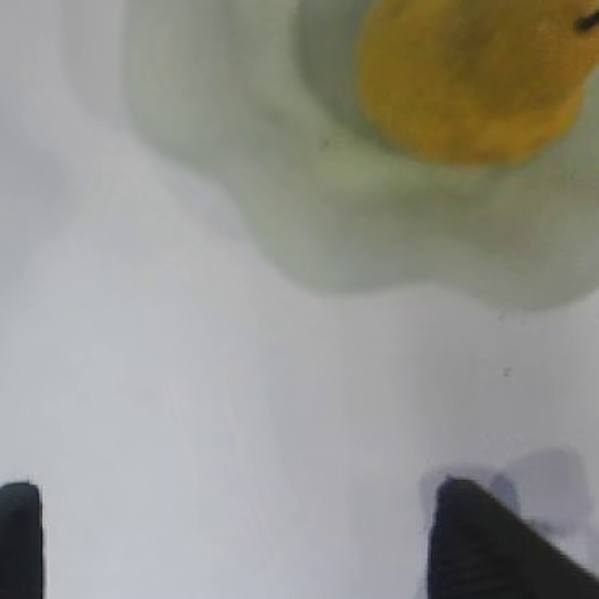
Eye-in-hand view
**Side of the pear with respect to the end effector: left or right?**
Right

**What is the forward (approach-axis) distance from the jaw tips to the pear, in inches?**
6.0 inches

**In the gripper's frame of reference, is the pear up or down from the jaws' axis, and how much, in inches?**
2.5 inches up

